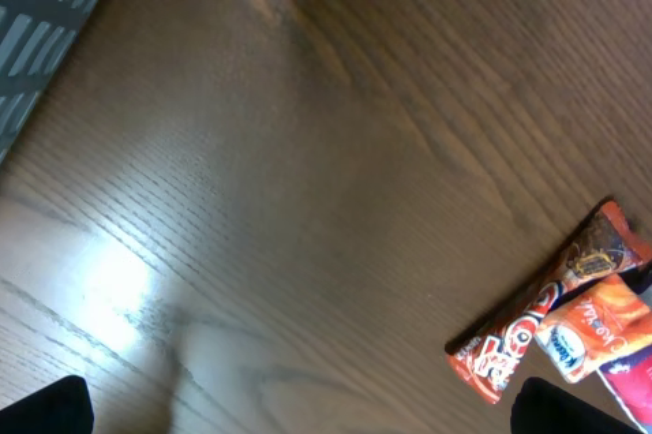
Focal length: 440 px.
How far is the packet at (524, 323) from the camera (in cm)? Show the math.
Real size ≈ 17.0 cm
Edges: (464, 380), (628, 227)
Apparent size = sqrt((628 - 464)^2 + (380 - 227)^2) = 224 px
Distance = focal length * real size / apparent size = 440 * 17.0 / 224 = 33.4 cm
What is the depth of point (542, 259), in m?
0.350
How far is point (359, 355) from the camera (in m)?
0.356
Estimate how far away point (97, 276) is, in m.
0.311
